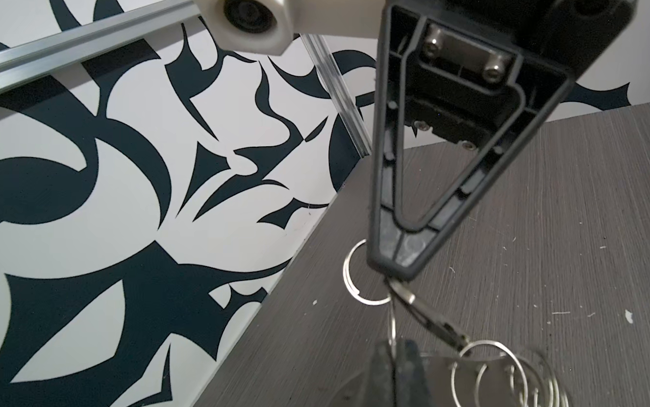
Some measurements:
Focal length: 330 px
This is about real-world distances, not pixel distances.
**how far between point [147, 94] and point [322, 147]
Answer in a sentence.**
The vector from point [147, 94] to point [322, 147] has a length of 35.9cm.

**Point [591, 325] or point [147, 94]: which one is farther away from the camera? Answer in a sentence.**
Of the pair point [591, 325] and point [147, 94], the one farther out is point [147, 94].

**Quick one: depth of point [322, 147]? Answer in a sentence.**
In this image, the depth of point [322, 147] is roughly 78.1cm.

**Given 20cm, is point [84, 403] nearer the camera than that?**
No.

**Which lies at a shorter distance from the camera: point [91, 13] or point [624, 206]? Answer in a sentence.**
Between point [91, 13] and point [624, 206], the lens is nearest to point [624, 206].

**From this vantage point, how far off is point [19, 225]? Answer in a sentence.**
The depth of point [19, 225] is 43.1cm.

